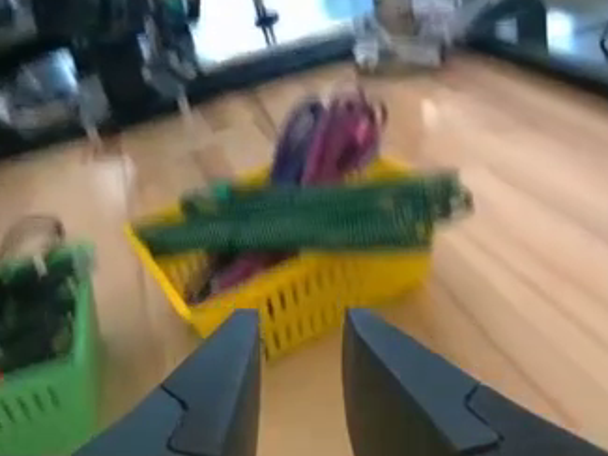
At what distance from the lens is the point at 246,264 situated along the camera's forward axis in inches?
11.86

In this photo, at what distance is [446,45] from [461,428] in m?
0.649

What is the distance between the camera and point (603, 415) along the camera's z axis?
0.848 feet

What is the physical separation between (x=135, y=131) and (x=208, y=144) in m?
0.120

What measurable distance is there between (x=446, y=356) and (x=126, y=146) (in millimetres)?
436

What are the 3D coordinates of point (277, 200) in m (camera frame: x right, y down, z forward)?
(-0.014, -0.014, 0.312)

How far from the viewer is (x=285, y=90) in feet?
2.215

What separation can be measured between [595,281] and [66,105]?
0.602 metres

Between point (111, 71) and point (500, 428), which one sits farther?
point (111, 71)

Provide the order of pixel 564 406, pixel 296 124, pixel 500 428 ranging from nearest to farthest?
pixel 500 428
pixel 564 406
pixel 296 124

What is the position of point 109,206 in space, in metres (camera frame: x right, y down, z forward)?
(-0.167, -0.018, 0.505)

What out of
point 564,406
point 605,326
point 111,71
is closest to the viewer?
point 564,406

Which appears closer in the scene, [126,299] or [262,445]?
[262,445]

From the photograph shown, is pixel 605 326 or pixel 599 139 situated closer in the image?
pixel 605 326

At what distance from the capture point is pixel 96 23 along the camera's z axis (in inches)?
16.70

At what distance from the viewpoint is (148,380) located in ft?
1.043

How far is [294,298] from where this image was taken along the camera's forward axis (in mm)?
292

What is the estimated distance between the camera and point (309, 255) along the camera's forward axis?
11.43 inches

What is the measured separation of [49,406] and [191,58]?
0.553 meters

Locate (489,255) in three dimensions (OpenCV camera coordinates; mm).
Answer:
(106, 16, 361)

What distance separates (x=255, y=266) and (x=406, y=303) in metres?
0.089

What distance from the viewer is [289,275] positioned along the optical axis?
0.281 m

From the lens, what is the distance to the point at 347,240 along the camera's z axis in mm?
281
